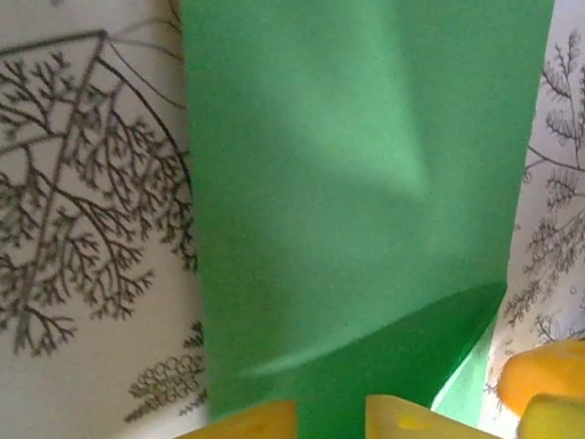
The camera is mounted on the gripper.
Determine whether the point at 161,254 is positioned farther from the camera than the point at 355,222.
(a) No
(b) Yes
a

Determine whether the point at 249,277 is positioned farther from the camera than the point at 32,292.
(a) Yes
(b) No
a

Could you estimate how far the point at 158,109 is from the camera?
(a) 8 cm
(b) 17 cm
a

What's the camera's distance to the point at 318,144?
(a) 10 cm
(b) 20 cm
a

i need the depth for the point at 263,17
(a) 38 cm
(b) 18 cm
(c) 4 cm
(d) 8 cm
d

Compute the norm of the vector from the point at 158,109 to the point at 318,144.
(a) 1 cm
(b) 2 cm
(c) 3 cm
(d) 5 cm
c

